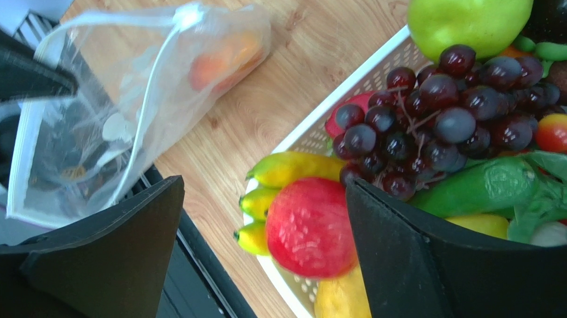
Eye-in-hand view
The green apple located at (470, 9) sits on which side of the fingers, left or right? Right
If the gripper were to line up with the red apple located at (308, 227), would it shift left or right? Right
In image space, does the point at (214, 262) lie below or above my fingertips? Below
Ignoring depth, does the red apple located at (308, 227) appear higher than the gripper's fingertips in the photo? No
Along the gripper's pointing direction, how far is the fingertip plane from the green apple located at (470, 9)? 10.3 cm
